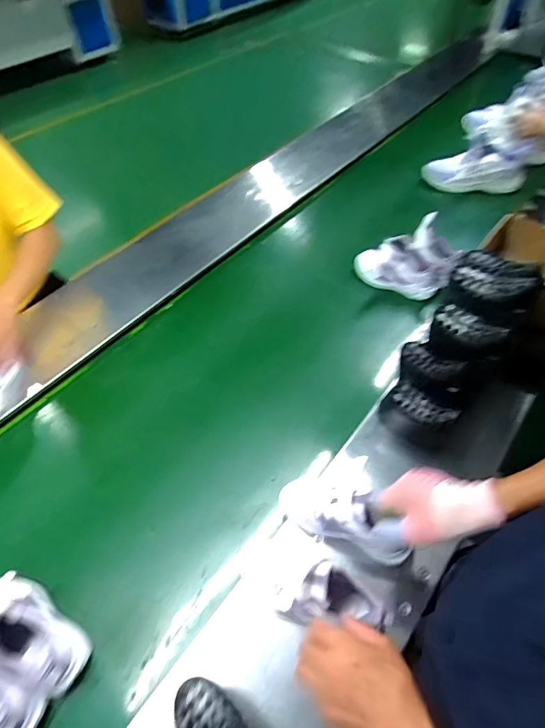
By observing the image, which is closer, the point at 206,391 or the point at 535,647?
the point at 535,647

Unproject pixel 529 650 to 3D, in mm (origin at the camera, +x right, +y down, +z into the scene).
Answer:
(178, 198, 288)

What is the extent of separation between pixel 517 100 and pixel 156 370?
4.672 ft

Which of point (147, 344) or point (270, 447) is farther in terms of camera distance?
point (270, 447)

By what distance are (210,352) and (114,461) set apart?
1.225 feet

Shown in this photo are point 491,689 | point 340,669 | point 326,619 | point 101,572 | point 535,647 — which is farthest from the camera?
point 101,572

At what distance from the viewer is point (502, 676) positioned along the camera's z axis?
0.30 metres

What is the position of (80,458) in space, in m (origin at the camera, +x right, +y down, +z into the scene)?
(-0.476, 0.233, 1.032)

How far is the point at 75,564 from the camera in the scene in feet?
3.40

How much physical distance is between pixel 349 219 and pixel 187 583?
4.017 ft

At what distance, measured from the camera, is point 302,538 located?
67.1cm

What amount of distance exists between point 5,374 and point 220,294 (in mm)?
524

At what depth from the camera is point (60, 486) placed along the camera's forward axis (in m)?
1.02

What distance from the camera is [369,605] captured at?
0.54 m

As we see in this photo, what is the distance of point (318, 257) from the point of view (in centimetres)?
152.4

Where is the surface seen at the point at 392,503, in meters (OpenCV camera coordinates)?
(0.150, 0.175, 0.522)

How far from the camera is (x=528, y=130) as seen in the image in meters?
1.27

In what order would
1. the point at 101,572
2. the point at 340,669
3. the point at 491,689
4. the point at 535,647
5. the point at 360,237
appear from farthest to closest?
the point at 360,237 > the point at 101,572 > the point at 340,669 > the point at 491,689 > the point at 535,647

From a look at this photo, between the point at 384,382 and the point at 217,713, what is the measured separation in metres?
0.86

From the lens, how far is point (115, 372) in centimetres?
102.7

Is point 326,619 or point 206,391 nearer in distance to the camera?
point 326,619

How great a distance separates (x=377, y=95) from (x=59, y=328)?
1.53 m

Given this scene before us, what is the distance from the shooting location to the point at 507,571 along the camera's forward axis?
0.35m
